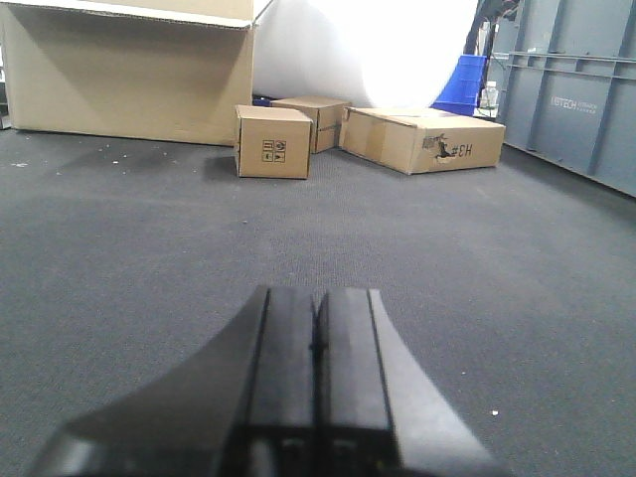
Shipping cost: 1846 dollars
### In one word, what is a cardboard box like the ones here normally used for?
Packaging

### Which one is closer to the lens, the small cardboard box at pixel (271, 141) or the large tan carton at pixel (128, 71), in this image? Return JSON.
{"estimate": "small cardboard box"}

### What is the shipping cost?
1846 dollars

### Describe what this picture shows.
A gripper points out over a mostly empty dark surface, with several brown boxes, a blue object and a grey-blue plastic wall at the back.

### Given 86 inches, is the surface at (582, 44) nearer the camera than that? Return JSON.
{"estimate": true}

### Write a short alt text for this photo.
Brown boxes sit at the far side of a wide dark grey surface, seen past a gripper.

